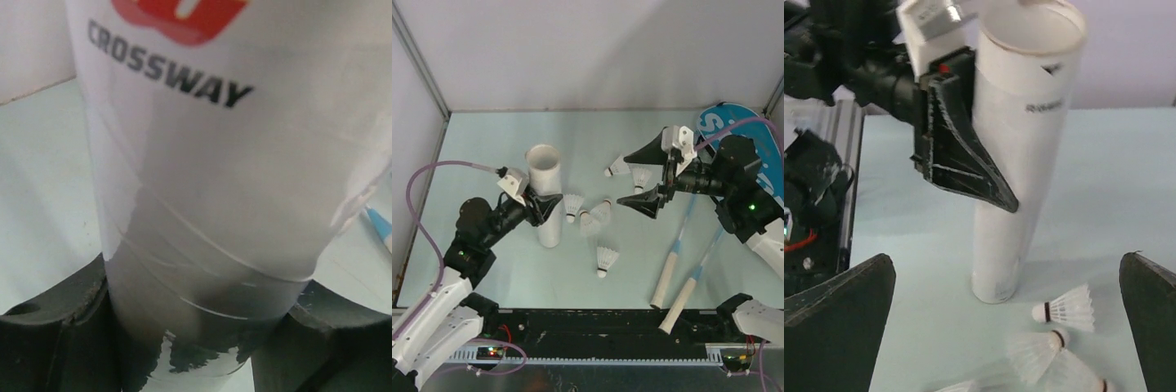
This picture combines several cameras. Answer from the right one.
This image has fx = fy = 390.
how far left-right is the tube at (1017,160) relative to the hand
Give it in cm. Answer: 1.0 cm right.
How far away along the pointing direction is the tube at (1017,160) from the gripper fingertips in cm? Answer: About 14.2 cm.
